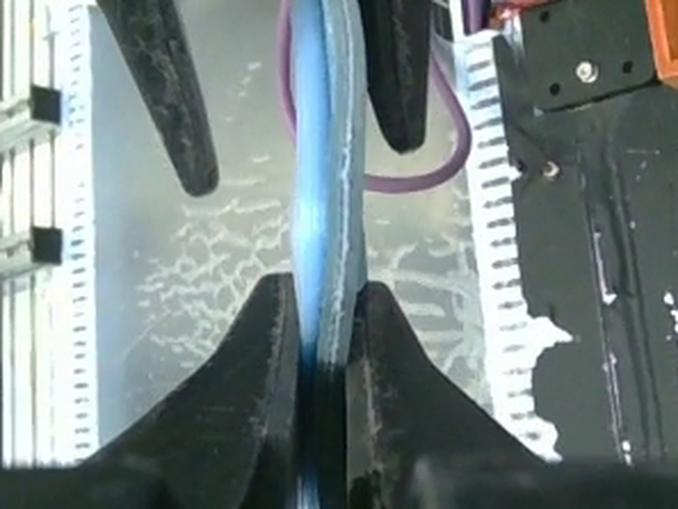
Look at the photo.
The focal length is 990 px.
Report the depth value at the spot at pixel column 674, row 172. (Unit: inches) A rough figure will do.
18in
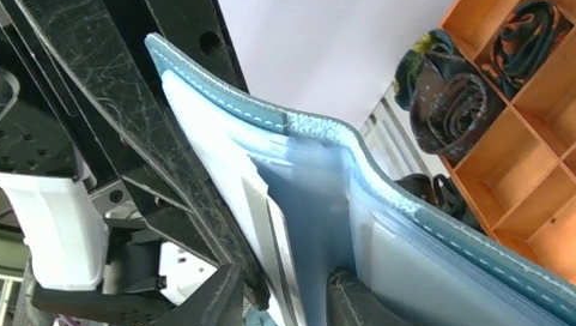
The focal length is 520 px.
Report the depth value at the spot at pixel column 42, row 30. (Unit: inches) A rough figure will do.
6in
